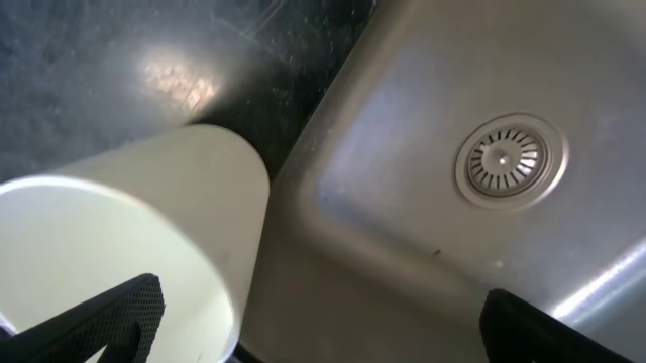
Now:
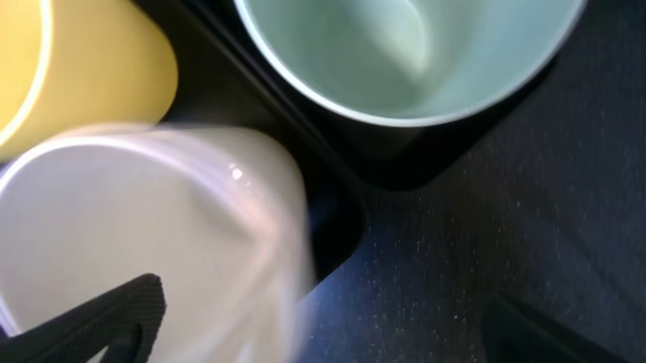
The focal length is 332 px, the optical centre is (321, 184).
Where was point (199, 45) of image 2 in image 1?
out of view
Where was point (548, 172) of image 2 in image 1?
out of view
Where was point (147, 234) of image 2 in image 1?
out of view
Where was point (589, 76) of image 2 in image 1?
out of view
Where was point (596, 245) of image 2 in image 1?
out of view
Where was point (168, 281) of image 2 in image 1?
out of view
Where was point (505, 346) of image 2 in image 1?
on the gripper
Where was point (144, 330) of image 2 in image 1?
on the gripper
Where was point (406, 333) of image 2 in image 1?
out of view
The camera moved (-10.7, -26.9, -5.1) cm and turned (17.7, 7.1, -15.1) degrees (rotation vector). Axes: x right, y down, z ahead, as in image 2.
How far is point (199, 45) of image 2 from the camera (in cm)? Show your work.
In image 1: out of view, so can't triangulate
Depth by eye ≈ 15.1 cm
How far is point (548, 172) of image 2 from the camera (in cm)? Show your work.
In image 1: out of view, so can't triangulate
Depth by eye ≈ 15.7 cm
